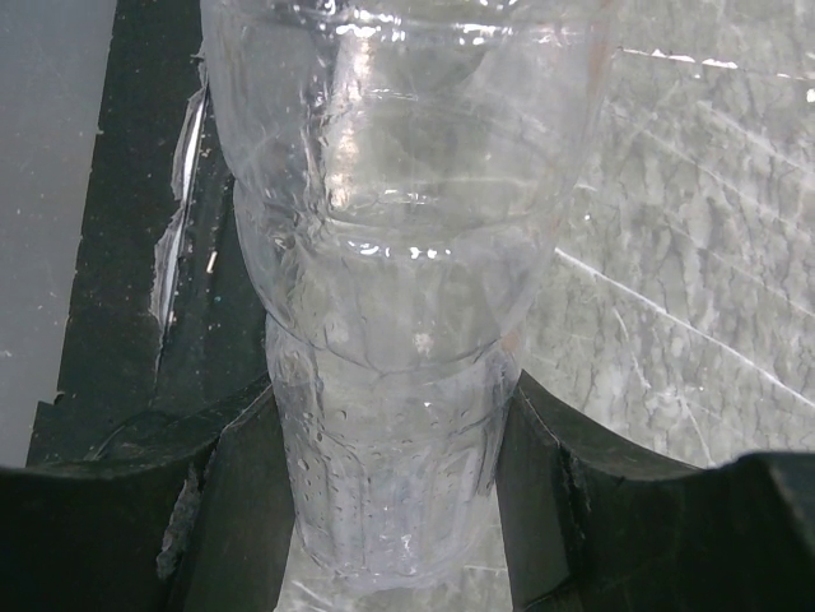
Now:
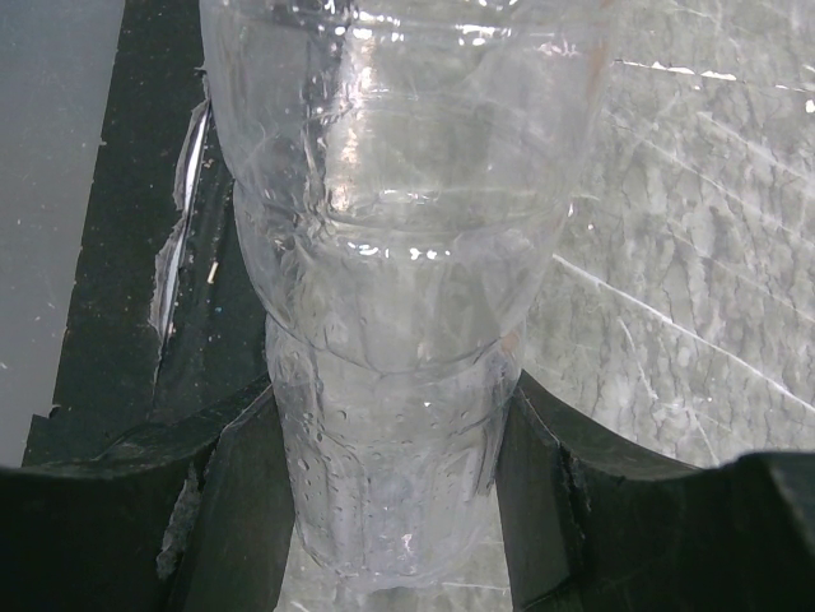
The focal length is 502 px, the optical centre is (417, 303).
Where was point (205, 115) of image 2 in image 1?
[202, 103]
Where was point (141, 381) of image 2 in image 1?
[143, 369]
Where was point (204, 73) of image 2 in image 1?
[200, 61]
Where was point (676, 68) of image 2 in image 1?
[677, 56]
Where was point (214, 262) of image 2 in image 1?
[213, 251]
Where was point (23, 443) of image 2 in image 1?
[30, 428]
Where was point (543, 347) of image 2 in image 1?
[538, 337]
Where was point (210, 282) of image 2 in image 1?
[209, 271]
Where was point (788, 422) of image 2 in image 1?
[778, 411]
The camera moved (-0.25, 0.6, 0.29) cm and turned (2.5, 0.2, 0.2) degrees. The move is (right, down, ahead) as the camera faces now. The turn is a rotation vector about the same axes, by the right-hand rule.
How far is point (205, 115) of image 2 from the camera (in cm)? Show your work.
In image 1: (202, 103)
Lens distortion: small
With the camera's turn undone = (202, 103) rotated by (-2.5, -0.2, -0.2) degrees = (203, 128)
Shift in y = 128 - 115 = 13 px
Pixels from centre = 128 - 303 = -175 px
Depth = (focal length · move down - pixels from centre · move ahead) / shift = (502 · 0.6 - (-175) · 0.29) / 13 = (301.2 - (-50.75)) / 13 = 351.95 / 13 = 27.1 cm
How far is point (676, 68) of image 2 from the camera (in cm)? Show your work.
In image 1: (677, 56)
Lens distortion: small
With the camera's turn undone = (677, 56) rotated by (-2.5, -0.2, -0.2) degrees = (669, 82)
Shift in y = 82 - 68 = 14 px
Pixels from centre = 82 - 303 = -221 px
Depth = (focal length · move down - pixels from centre · move ahead) / shift = (502 · 0.6 - (-221) · 0.29) / 14 = (301.2 - (-64.09)) / 14 = 365.29 / 14 = 26.1 cm
